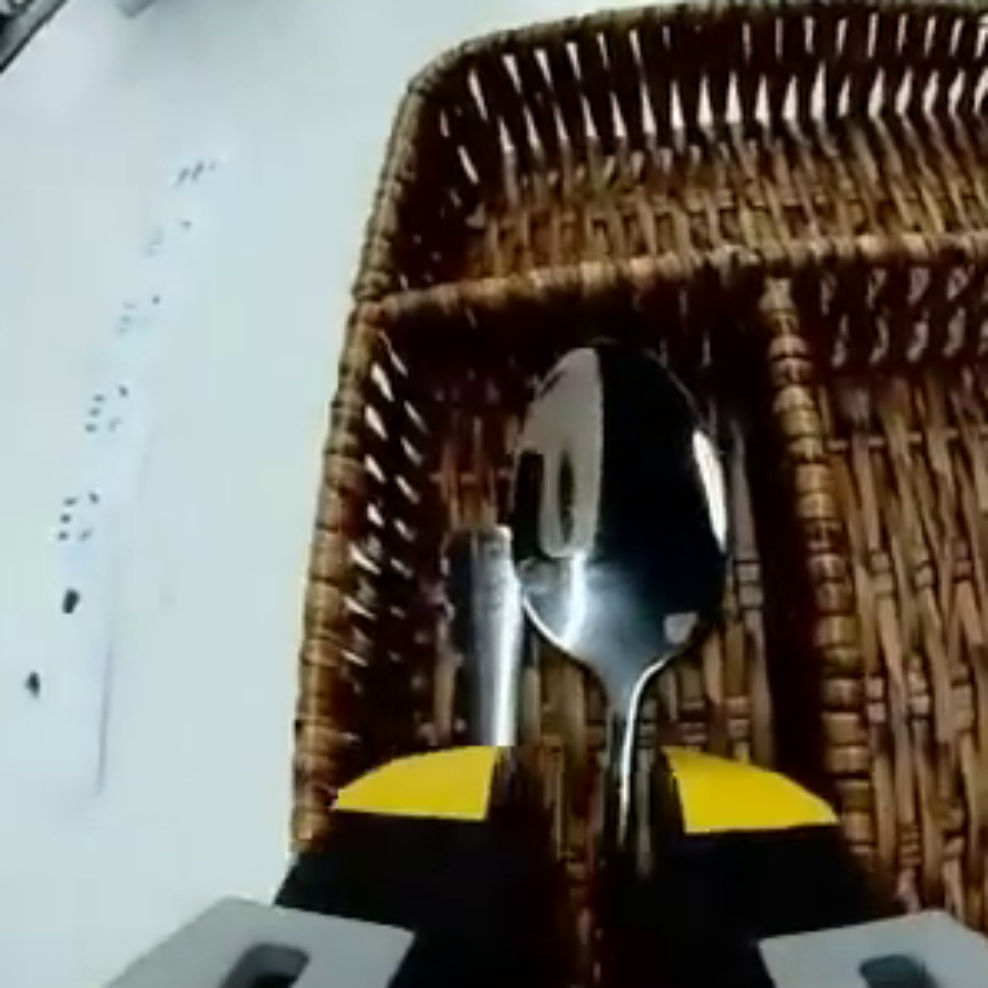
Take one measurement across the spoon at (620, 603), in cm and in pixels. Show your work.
Actual span ~ 3.3 cm
Opposite edges: (525, 603), (721, 603)
Apparent span = 721 - 525 = 196 px
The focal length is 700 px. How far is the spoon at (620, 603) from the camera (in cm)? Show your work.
Distance from the camera = focal length * actual span / apparent span = 700 * 3.3 / 196 = 11.8 cm
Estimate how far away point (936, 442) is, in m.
0.14
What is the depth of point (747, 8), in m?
0.17
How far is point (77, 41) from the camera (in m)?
0.50
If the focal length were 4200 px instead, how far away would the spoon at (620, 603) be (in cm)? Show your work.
Distance from the camera = focal length * actual span / apparent span = 4200 * 3.3 / 196 = 70.7 cm
